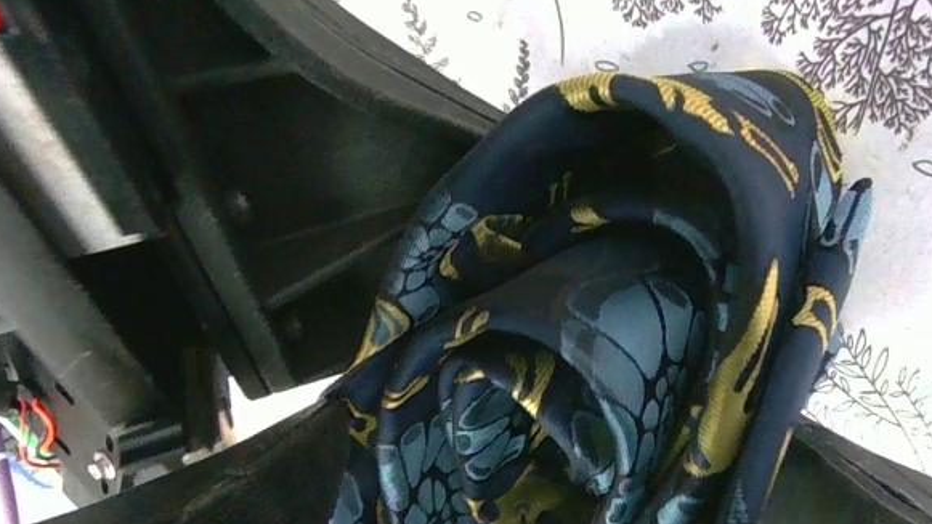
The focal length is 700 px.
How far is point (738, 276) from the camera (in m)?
0.098
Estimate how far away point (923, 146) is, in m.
0.132
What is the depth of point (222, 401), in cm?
12.2
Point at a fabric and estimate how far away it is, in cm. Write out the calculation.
Pixel: (573, 390)
Edge pixels: (385, 280), (785, 446)
Apparent span = √((785 - 385)² + (446 - 280)²) = 433 px
Actual span ≈ 7.3 cm
Distance = focal length · actual span / apparent span = 700 · 7.3 / 433 = 11.8 cm
